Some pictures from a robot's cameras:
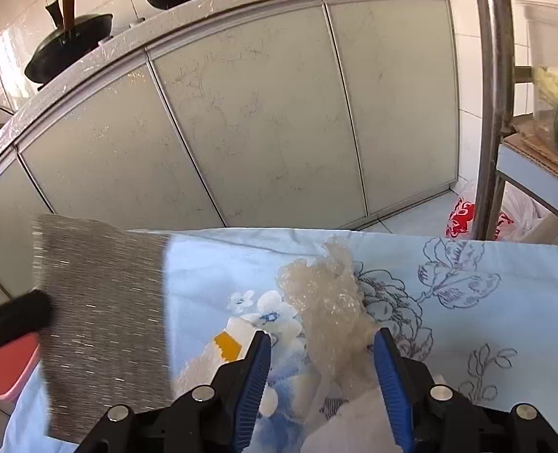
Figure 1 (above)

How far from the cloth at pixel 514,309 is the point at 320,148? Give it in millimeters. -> Approx. 646 millimeters.
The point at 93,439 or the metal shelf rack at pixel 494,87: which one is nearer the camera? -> The point at 93,439.
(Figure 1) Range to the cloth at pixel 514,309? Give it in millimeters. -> Approx. 131 millimeters.
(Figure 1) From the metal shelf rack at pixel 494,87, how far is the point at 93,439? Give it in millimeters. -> Approx. 385 millimeters.
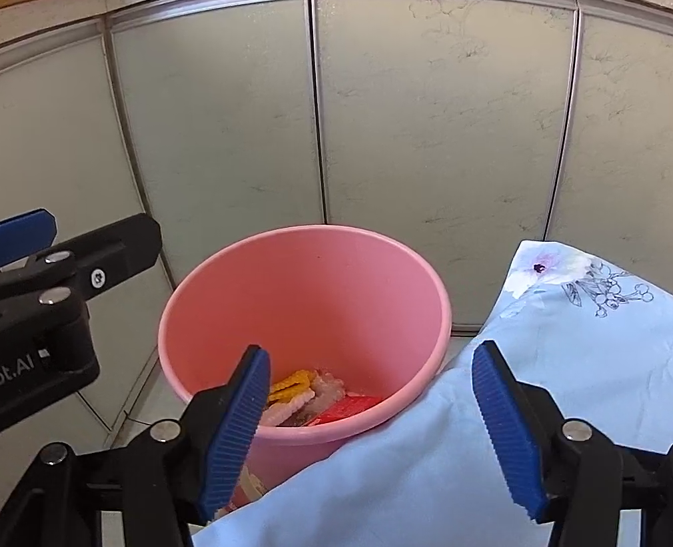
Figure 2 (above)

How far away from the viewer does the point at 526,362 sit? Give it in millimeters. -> Approx. 255 millimeters.
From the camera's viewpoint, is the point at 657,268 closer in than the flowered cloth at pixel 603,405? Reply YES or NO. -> NO.
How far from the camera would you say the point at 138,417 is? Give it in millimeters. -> Approx. 773 millimeters.
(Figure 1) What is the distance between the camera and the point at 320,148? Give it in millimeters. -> Approx. 728 millimeters.
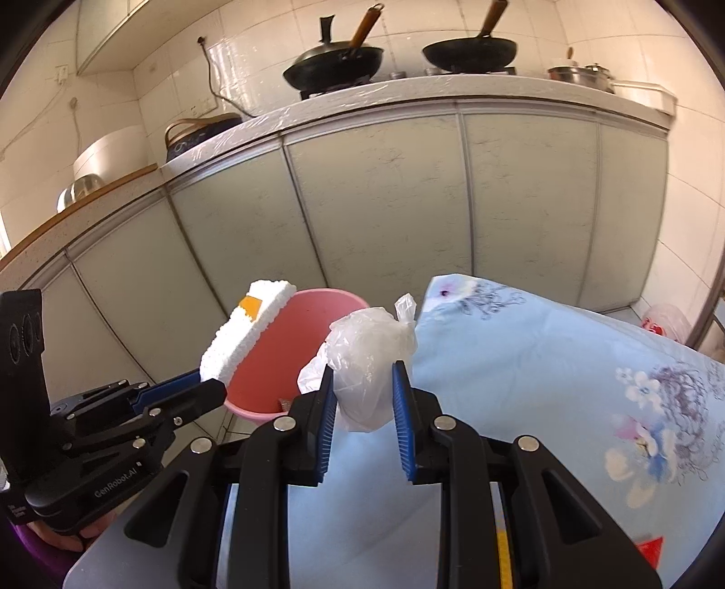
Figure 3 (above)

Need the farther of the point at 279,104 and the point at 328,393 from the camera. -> The point at 279,104.
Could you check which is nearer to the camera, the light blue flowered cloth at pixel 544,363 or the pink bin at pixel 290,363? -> The light blue flowered cloth.
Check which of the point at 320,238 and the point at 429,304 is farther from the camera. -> The point at 320,238.
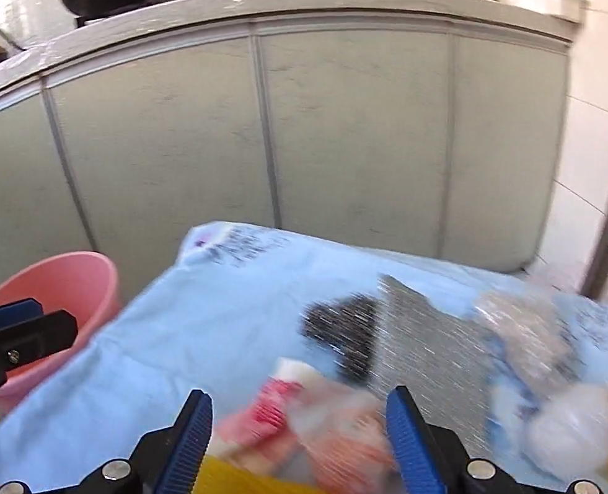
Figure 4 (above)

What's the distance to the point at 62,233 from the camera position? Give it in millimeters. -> Approx. 685 millimeters.
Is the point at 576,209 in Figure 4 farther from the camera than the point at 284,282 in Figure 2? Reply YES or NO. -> YES.
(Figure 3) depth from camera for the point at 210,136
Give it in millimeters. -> Approx. 648 millimeters.
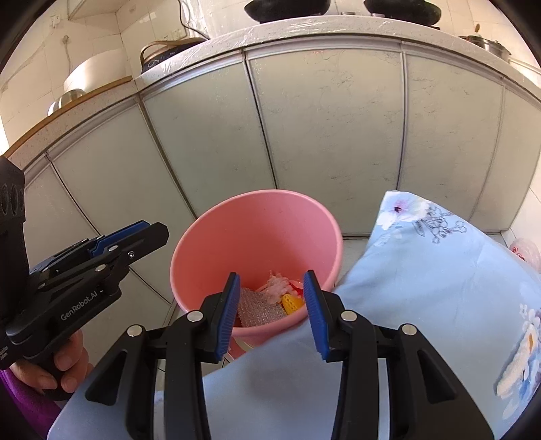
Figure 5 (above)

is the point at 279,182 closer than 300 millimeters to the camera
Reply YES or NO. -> NO.
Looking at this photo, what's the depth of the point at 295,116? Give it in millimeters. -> Approx. 491 millimeters.
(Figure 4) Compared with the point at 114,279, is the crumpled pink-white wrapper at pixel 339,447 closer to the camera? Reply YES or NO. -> YES.
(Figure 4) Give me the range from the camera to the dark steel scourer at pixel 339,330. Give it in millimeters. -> Approx. 249 millimeters.
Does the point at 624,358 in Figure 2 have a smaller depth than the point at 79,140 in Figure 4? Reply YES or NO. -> YES.
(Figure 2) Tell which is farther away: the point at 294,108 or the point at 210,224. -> The point at 210,224.
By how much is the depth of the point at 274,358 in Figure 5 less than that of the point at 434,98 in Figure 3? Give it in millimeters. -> 300 millimeters.
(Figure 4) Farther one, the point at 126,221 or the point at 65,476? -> The point at 126,221.
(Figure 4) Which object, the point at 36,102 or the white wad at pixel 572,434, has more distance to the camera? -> The point at 36,102.
